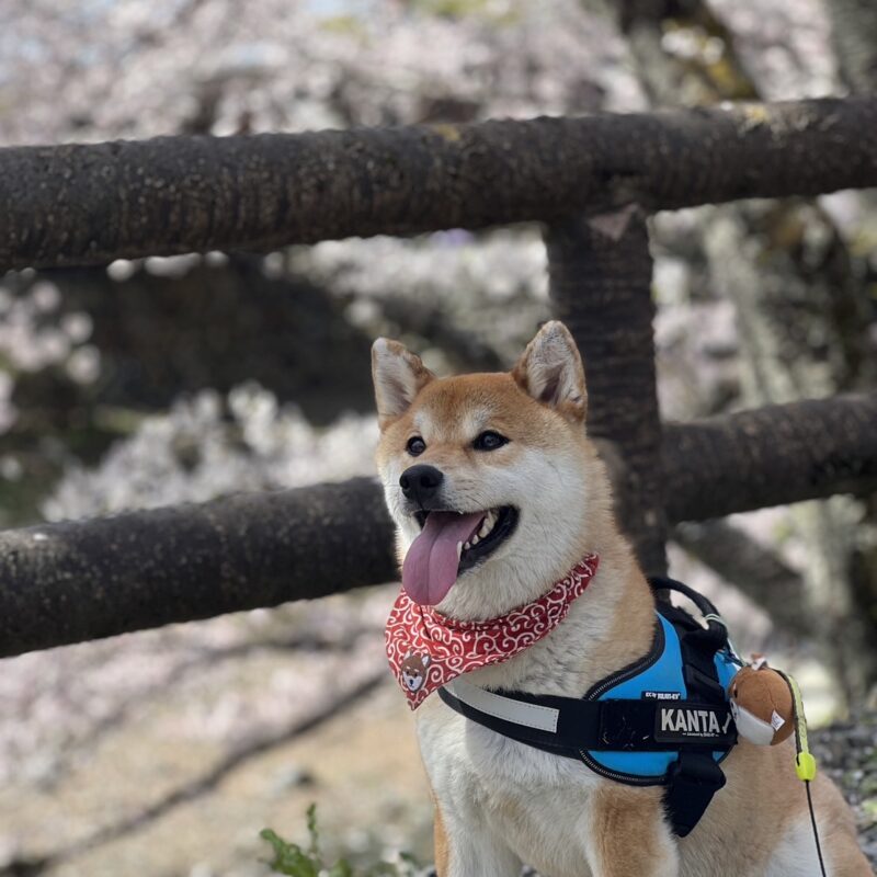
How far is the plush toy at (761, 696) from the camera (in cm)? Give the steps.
Endpoints: (761, 658), (761, 745)
True size ~ 16.9 cm
Size in the image = 745 - 658 = 87 px
Focal length ~ 1290 px
Depth = focal length * true size / size in the image = 1290 * 16.9 / 87 = 250.6 cm
